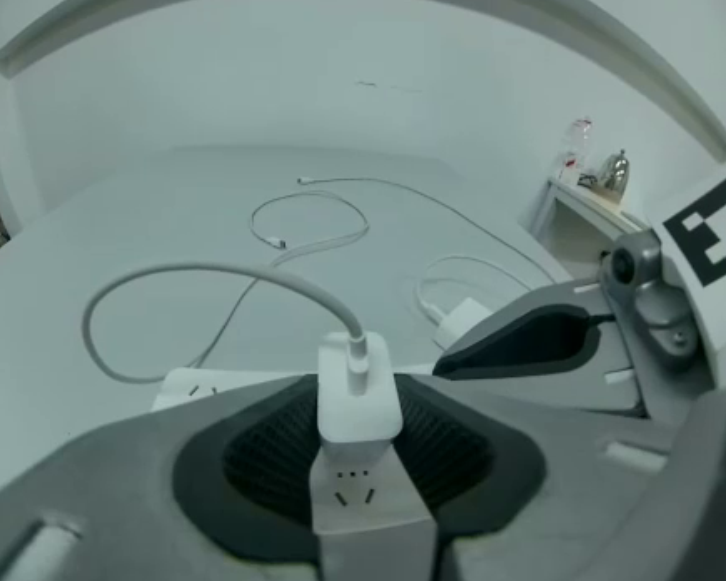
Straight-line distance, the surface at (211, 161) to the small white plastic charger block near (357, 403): 77.7 cm.
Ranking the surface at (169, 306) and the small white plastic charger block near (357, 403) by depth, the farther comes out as the surface at (169, 306).
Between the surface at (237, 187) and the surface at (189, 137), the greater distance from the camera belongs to the surface at (189, 137).
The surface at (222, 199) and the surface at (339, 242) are 25.5 cm apart.
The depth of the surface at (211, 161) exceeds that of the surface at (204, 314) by 38.3 cm.
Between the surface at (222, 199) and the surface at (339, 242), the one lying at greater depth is the surface at (222, 199).
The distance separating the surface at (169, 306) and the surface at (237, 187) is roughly 33.1 cm.
